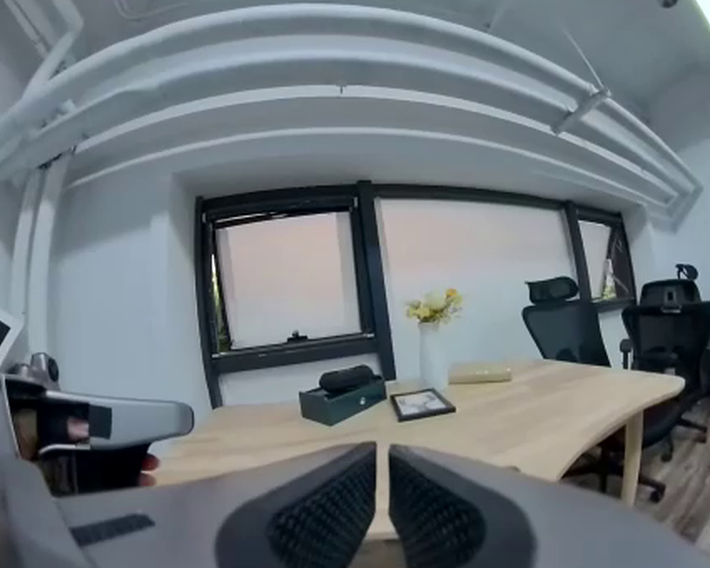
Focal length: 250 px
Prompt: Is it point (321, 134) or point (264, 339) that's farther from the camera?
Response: Point (264, 339)

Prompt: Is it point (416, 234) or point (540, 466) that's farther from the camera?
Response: Point (416, 234)

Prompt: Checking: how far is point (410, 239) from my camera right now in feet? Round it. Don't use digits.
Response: Five feet

